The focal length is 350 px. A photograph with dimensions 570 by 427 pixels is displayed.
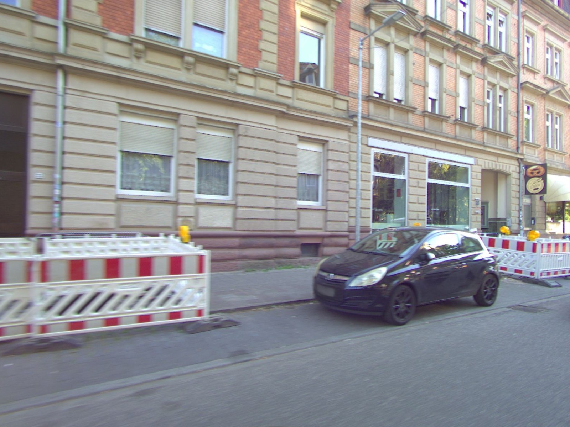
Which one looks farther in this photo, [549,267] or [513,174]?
[513,174]

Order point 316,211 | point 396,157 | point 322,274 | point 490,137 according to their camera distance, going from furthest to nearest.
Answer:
1. point 490,137
2. point 396,157
3. point 316,211
4. point 322,274

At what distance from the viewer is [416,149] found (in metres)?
13.7

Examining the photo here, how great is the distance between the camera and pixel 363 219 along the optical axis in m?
12.2

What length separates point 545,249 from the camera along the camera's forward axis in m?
9.80

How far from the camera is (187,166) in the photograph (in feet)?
29.2

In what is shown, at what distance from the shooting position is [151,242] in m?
6.81

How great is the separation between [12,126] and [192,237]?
4442mm

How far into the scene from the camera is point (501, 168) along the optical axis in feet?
55.4

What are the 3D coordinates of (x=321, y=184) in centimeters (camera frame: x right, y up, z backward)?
(118, 91, -1146)

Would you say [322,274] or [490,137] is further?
[490,137]

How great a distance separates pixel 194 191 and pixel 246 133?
7.04ft

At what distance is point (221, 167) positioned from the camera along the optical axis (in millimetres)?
9782

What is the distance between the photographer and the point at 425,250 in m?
7.00

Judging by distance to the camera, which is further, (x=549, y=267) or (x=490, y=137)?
(x=490, y=137)

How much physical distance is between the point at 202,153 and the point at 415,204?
8.45 metres

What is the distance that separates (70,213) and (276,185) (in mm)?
5357

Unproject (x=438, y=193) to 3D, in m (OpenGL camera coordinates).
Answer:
(7.10, 0.88, -16.43)

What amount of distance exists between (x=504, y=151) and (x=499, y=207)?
2662 millimetres

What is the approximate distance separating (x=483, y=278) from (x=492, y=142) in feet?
39.8

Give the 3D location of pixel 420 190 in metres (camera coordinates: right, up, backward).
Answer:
(5.28, 0.87, -13.77)

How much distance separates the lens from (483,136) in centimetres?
1629

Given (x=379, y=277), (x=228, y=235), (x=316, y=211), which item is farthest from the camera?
(x=316, y=211)
